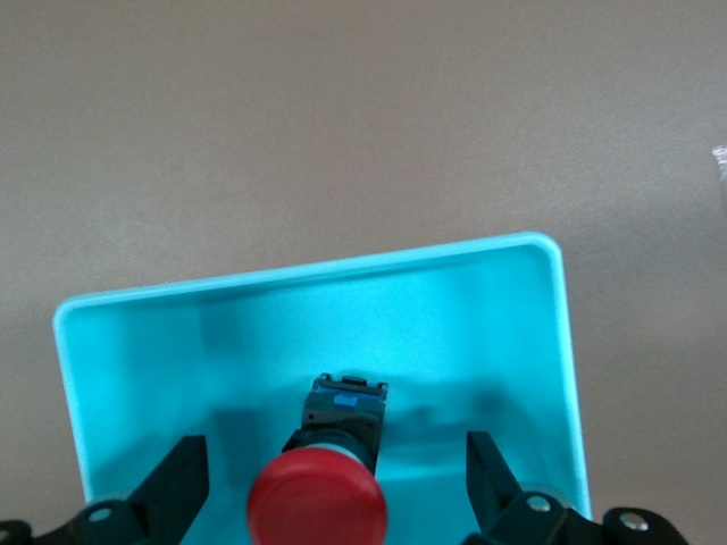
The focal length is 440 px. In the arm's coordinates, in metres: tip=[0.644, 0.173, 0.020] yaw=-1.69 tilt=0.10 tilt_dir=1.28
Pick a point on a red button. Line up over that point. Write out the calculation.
Red button: at (317, 501)
Where the gripper would land: (339, 443)
Error right in the image ≈ 0.002 m
Error up in the image ≈ 0.006 m, ignoring height (the point only appears below the landing spot because of the viewpoint)
Image right, in the arm's axes = (cos(yaw), sin(yaw)) = (cos(-1.69), sin(-1.69)) = (-0.119, -0.993)
Image up, in the arm's axes = (-sin(yaw), cos(yaw)) = (0.993, -0.119)
Move = error right · image right + error up · image up = 0.002 · (-0.119, -0.993) + 0.006 · (0.993, -0.119) = (0.006, -0.003) m
New position = tip + move = (0.644, 0.173) + (0.006, -0.003) = (0.650, 0.170) m
Distance to move = √(0.006² + (-0.003)²) = 0.007 m
Lined up before moving (within 0.02 m)? 0.007 < 0.02, so yes
